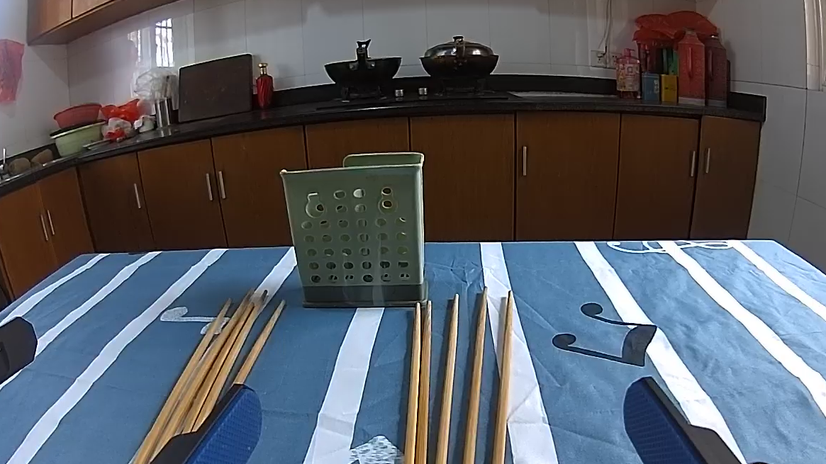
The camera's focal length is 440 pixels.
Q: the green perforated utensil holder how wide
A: About 12.9 centimetres.
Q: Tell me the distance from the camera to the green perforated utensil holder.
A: About 40.1 centimetres.
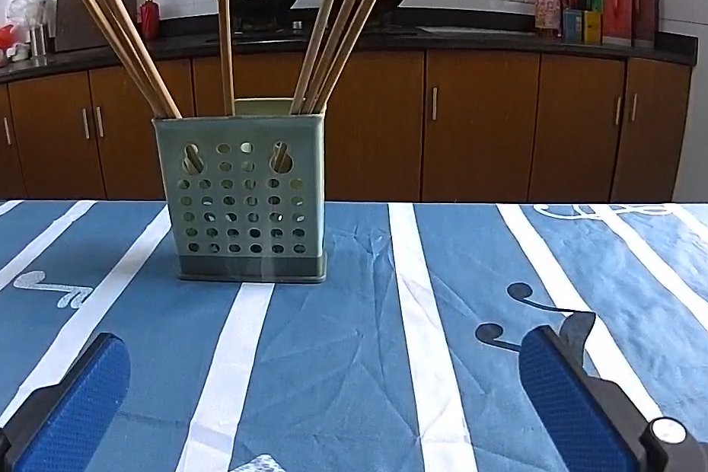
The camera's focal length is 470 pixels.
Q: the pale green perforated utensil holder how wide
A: About 12.8 centimetres.
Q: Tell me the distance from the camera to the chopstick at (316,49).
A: About 30.1 centimetres.
